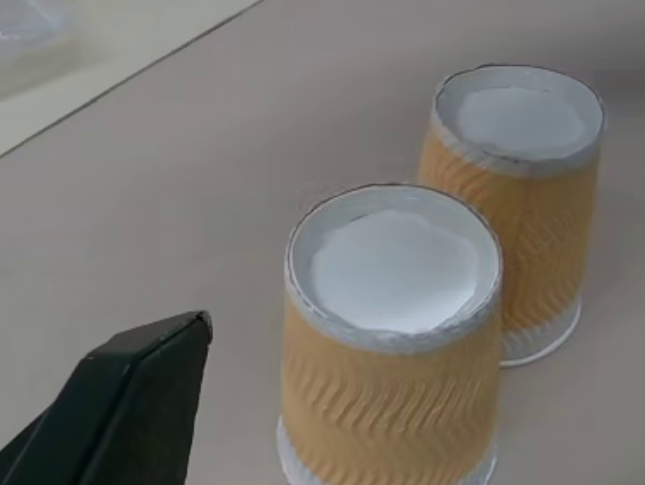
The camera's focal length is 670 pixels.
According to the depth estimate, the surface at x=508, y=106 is 20.4 centimetres from the camera.
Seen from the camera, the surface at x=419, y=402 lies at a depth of 15.3 centimetres.
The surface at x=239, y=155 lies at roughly 32.1 centimetres from the camera.
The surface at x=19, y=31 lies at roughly 36.6 centimetres from the camera.
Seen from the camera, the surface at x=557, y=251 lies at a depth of 20.3 centimetres.
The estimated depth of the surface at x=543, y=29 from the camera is 39.5 centimetres.
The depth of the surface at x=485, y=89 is 21.2 centimetres.
